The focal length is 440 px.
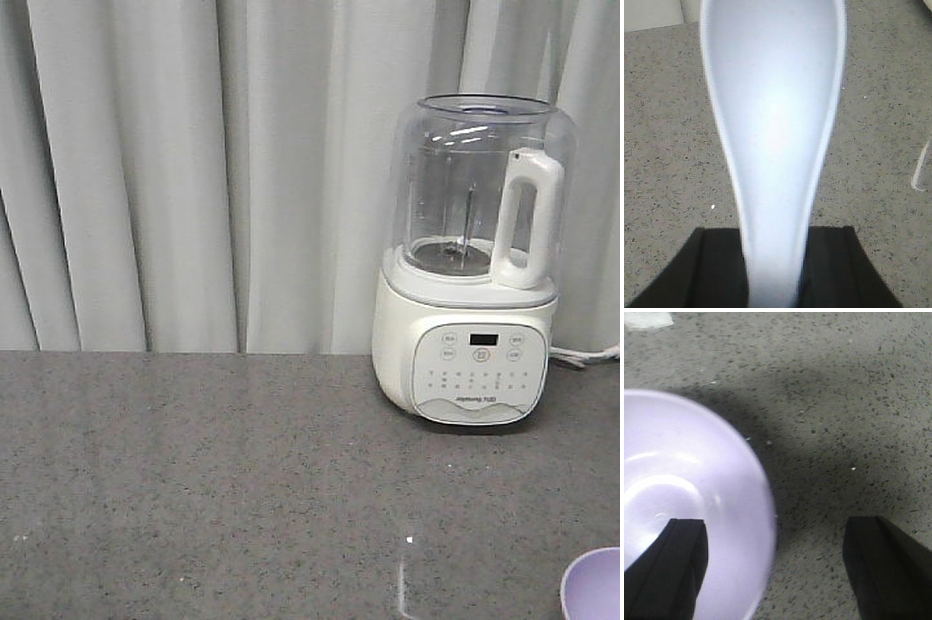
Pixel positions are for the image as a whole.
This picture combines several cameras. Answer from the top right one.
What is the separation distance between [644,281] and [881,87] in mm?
346

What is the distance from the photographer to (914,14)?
633 mm

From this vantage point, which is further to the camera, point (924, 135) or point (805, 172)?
point (924, 135)

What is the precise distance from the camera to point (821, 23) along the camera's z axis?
0.378 feet

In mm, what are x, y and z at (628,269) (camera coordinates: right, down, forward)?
(-136, 105, 405)

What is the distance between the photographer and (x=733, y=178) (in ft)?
0.329

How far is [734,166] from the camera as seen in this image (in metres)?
0.102

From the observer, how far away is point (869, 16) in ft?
2.075

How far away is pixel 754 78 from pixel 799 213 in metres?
0.039

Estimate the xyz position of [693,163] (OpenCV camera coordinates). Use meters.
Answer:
(-0.091, 0.010, 0.478)

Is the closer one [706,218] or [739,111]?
[739,111]

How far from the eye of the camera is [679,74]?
56.1 cm

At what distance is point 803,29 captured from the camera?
4.61 inches

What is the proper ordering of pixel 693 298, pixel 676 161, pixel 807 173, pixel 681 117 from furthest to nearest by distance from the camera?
pixel 681 117 → pixel 676 161 → pixel 807 173 → pixel 693 298

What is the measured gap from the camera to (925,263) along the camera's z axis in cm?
40.8

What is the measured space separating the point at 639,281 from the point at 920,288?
9.72 inches

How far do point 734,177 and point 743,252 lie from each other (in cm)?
1.8

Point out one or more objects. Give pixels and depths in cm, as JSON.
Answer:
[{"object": "pale blue-white spoon", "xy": [770, 84], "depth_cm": 12.0}]
